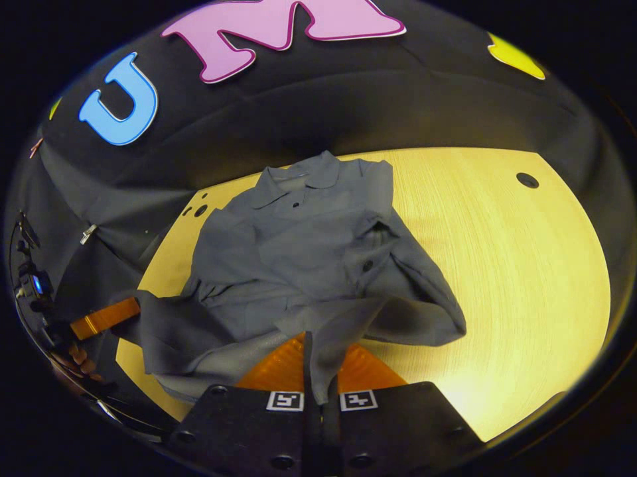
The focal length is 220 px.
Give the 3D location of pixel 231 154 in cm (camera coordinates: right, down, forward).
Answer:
(-22.9, -25.6, 48.9)

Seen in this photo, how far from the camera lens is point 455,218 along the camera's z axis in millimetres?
282

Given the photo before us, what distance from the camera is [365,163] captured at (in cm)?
41.7

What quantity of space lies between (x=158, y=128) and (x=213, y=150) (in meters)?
0.176

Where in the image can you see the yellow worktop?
[519,278]

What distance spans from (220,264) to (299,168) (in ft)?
1.102

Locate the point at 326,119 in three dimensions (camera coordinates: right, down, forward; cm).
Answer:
(1.7, -27.6, 37.2)

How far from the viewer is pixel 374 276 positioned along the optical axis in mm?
250

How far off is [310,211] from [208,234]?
209 millimetres

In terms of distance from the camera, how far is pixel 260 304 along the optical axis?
11.13 inches

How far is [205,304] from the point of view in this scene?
0.309m

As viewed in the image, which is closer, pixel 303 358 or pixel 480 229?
pixel 303 358

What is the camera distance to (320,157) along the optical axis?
48.9cm

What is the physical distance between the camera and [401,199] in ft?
1.135

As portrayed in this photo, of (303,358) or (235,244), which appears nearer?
(303,358)

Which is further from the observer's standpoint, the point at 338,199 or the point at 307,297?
the point at 338,199

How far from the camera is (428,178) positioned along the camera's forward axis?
14.04 inches

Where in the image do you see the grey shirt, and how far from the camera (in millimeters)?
[300, 265], 281 millimeters

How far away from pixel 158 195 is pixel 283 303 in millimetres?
778
